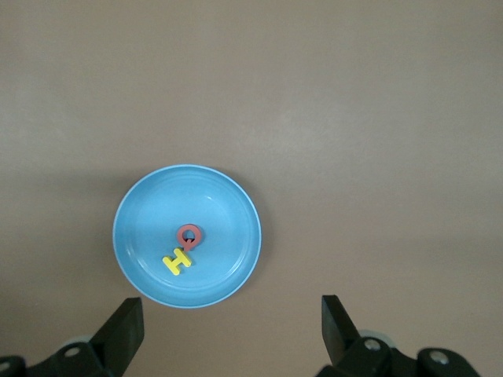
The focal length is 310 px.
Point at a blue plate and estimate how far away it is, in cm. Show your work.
Location: (177, 195)
Edges: (113, 236), (260, 236)
Size in pixels = 260 − 113 = 147 px
True size ≈ 19.7 cm
Depth = focal length × true size ÷ size in pixels = 310 × 19.7 ÷ 147 = 41.5 cm
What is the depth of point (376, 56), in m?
0.418
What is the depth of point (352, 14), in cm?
41.1
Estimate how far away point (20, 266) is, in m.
0.427
